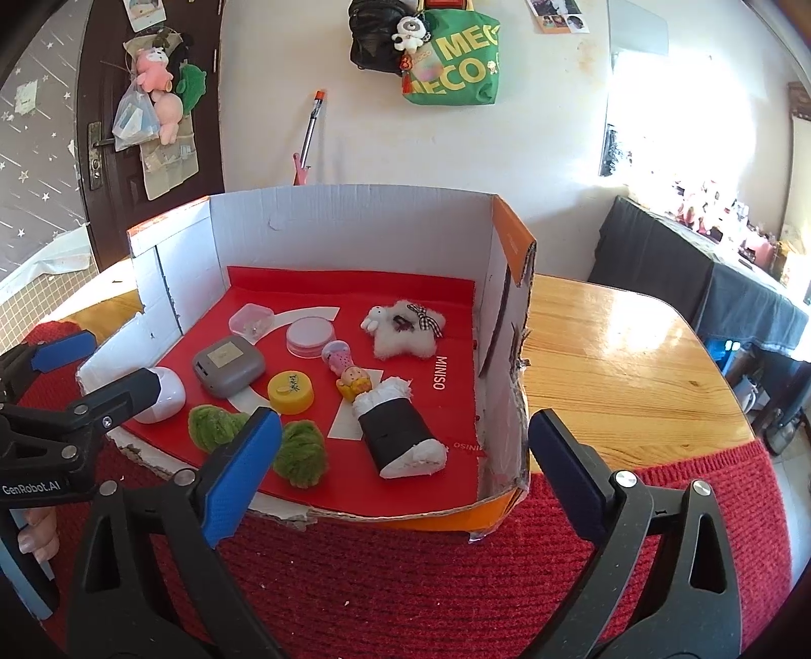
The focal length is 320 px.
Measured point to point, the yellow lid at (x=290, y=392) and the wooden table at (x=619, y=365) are 26.2 cm apart.
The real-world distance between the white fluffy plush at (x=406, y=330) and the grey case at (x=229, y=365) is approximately 12.8 cm.
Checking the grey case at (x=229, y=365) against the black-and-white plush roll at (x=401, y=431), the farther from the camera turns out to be the grey case.
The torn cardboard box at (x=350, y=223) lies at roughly 24.8 cm from the camera.
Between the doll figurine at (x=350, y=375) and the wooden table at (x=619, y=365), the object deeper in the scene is the wooden table.
